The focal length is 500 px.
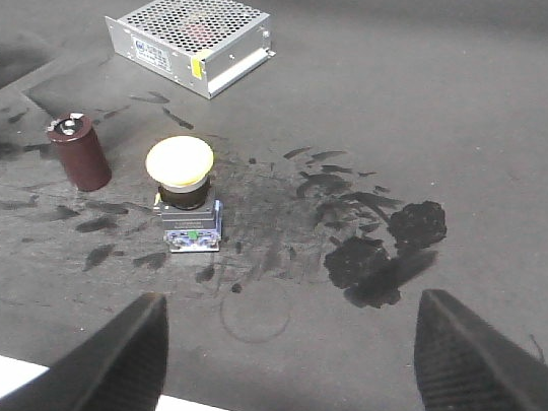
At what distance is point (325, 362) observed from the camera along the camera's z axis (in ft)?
0.945

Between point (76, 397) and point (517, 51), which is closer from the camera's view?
point (76, 397)

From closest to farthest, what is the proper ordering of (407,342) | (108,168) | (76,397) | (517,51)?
(76,397) → (407,342) → (108,168) → (517,51)

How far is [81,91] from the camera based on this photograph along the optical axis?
1.531ft

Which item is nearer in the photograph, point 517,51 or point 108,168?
point 108,168

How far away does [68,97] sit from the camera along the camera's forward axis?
0.461m

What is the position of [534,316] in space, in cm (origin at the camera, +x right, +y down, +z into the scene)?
(15.9, 6.8, 30.5)

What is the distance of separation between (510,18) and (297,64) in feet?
0.822

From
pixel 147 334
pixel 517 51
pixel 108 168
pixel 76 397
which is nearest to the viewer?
pixel 76 397

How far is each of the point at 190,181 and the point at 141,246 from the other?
0.268ft

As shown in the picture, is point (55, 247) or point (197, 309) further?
point (55, 247)

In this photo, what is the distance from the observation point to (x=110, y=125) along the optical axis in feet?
1.423

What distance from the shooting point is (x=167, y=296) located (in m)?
0.320

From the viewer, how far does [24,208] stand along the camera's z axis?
37.3 centimetres

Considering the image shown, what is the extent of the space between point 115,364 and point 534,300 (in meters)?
0.296

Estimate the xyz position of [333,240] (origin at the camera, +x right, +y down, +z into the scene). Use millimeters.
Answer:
(41, 24, 347)

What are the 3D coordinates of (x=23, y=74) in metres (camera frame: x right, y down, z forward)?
(-0.235, -0.123, 0.487)

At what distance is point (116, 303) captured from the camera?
1.041ft

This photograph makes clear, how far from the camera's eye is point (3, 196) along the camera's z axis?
14.99 inches

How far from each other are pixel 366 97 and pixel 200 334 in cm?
26.4

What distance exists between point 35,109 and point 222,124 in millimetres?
166

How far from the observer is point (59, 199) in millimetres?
377

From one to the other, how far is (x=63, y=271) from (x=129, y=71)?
0.754 ft
